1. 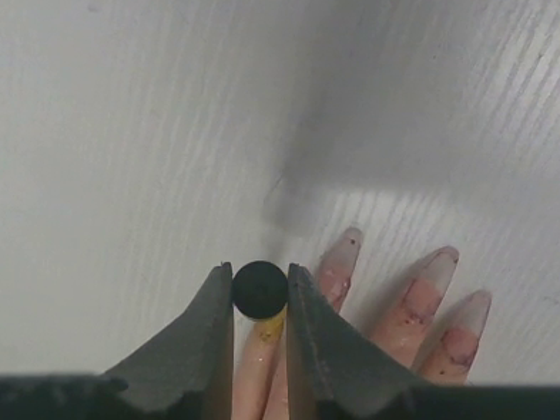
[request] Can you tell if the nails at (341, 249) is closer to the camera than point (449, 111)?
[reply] No
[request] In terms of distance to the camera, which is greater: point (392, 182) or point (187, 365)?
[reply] Point (392, 182)
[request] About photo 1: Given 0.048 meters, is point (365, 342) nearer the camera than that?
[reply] No
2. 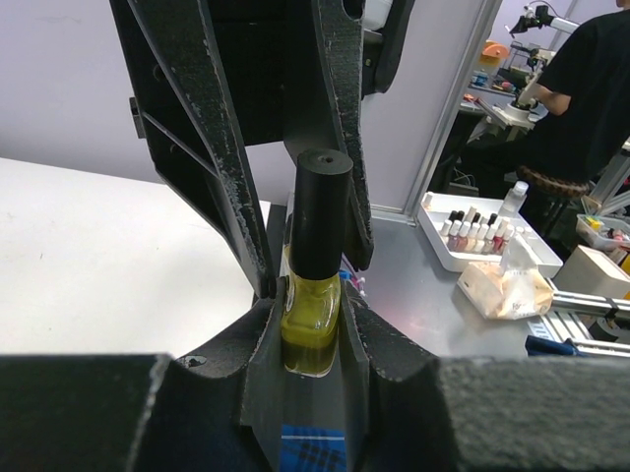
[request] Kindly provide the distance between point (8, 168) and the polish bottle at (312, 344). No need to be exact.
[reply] 0.94 meters
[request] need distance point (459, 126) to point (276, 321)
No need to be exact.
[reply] 1.75 meters
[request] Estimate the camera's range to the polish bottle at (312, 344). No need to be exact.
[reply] 0.11 meters
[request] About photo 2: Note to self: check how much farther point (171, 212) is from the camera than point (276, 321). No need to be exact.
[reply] 0.67 meters
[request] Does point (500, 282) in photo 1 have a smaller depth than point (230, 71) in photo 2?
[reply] No
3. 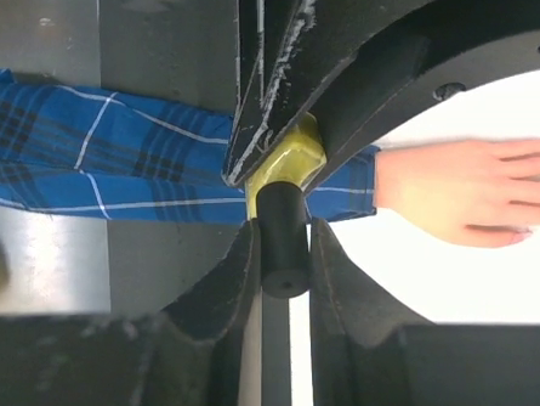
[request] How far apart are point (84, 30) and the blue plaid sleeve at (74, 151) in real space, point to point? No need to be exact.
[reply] 0.12 meters
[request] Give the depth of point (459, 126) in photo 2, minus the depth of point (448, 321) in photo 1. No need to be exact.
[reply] 1.47 meters
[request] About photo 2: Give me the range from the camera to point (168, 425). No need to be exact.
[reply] 0.03 meters
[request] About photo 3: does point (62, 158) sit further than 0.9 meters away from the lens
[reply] No
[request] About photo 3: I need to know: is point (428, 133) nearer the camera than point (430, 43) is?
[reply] No
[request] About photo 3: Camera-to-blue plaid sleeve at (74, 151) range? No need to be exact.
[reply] 0.38 meters
